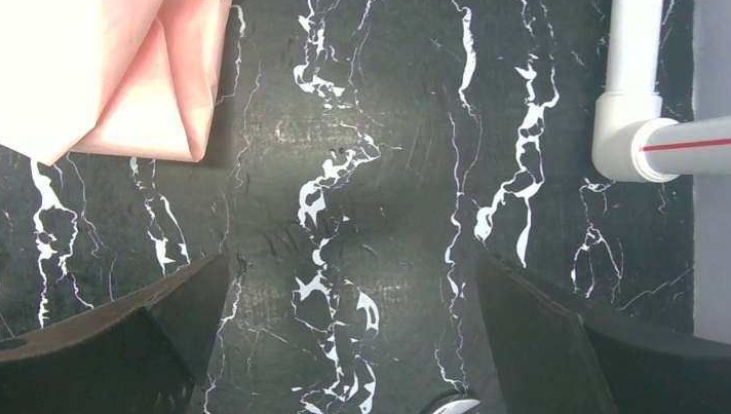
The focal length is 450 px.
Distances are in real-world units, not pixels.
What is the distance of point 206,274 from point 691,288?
1.021ft

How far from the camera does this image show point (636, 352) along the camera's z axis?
0.216 feet

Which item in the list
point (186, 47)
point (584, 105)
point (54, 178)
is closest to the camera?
point (186, 47)

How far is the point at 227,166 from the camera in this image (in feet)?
0.848

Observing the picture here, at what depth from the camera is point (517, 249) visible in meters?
0.280

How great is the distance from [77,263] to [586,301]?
0.266 meters

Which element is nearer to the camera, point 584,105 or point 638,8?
point 638,8

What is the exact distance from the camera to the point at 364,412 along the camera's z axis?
27.8 cm

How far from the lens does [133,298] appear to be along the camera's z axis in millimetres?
103

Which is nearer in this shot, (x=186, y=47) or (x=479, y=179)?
(x=186, y=47)

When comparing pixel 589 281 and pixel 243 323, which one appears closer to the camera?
pixel 243 323

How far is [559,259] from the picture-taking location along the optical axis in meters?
0.283

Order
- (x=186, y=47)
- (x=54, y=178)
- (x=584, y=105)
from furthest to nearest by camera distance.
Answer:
(x=584, y=105)
(x=54, y=178)
(x=186, y=47)

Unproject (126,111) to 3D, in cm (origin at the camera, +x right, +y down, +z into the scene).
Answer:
(-10.8, -4.3, 19.8)

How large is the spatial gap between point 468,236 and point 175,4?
0.209 m

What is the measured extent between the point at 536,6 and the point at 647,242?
6.52 inches

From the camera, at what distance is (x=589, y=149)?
0.919 ft

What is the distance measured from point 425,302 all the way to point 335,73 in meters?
0.149

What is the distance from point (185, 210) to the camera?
25.8 centimetres

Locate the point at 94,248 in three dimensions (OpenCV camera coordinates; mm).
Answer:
(-157, 24, 254)

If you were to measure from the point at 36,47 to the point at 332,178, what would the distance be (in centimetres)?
15.2

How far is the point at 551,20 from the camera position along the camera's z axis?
0.890 feet

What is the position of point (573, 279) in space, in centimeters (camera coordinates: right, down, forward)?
(13.3, 4.7, 28.6)
